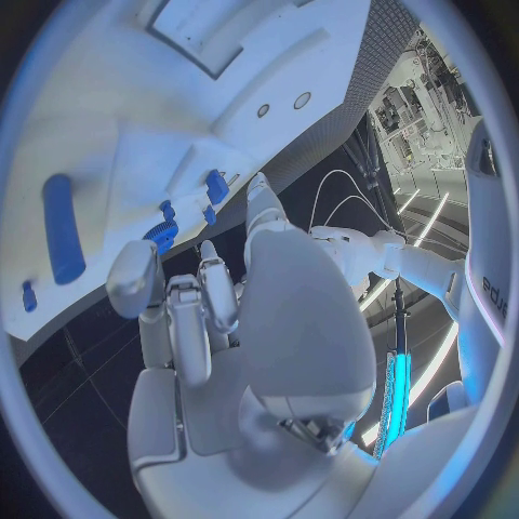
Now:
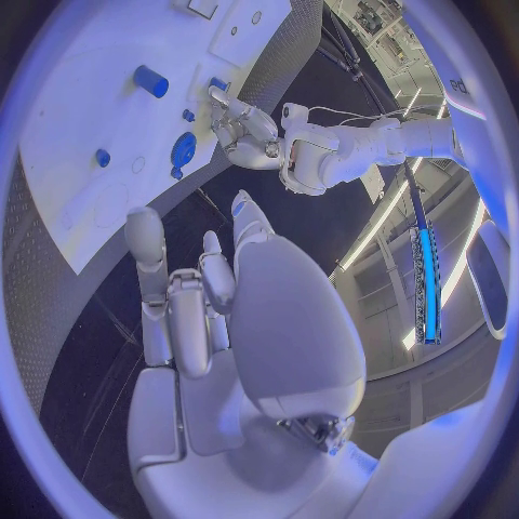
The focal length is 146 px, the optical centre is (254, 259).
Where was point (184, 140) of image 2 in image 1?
[159, 234]
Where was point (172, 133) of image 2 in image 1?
[142, 226]
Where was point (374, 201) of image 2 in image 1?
[357, 302]
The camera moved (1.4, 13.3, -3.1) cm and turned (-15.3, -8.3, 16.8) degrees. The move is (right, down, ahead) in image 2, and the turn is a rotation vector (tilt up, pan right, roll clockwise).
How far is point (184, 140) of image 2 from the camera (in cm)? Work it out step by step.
In image 1: (159, 234)
Lens distortion: too large to triangulate
Estimated depth ≈ 21.0 cm
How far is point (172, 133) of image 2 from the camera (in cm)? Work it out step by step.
In image 1: (142, 226)
Lens distortion: too large to triangulate
Estimated depth ≈ 18.3 cm
